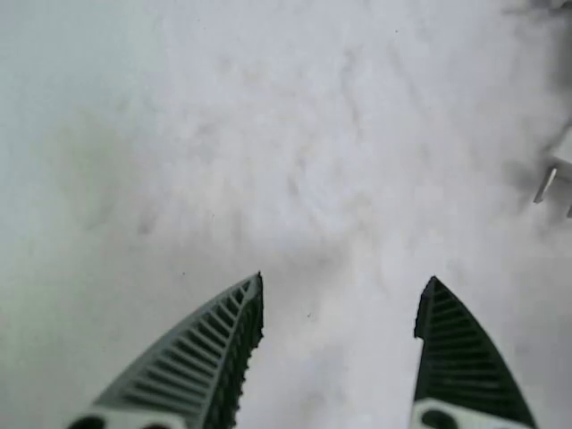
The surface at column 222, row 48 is 0.0 centimeters above the work surface.
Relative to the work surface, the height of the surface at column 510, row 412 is 8.3 centimeters.
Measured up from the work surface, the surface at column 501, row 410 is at 8.3 centimeters.
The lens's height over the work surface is 17.3 centimeters.
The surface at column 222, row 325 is 7.2 centimeters above the work surface.
